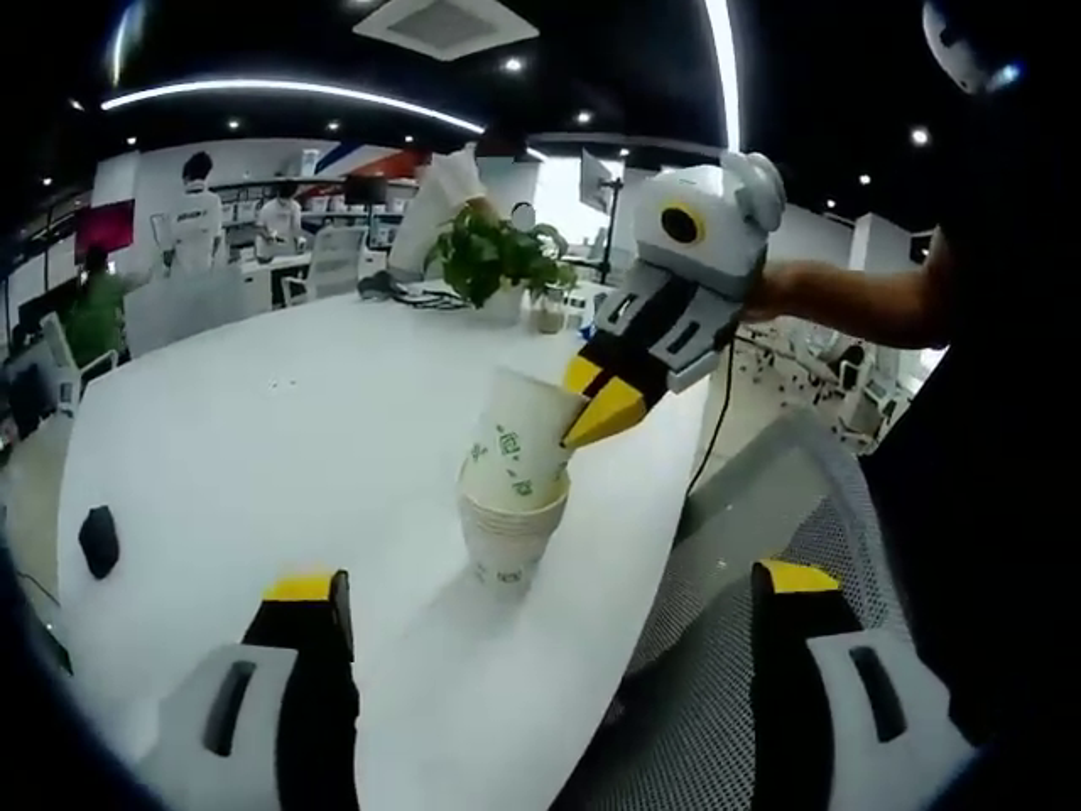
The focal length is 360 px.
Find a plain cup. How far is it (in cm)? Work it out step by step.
Pixel: (516, 460)
Edges: (477, 431), (568, 462)
Apparent size = √((568 − 477)² + (462 − 431)²) = 96 px
True size ≈ 5.6 cm
Depth = focal length × true size ÷ apparent size = 360 × 5.6 ÷ 96 = 21.0 cm
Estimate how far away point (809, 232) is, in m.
3.898
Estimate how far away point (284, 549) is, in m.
0.233
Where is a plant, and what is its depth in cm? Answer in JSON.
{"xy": [482, 252], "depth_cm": 77.3}
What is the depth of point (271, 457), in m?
0.330
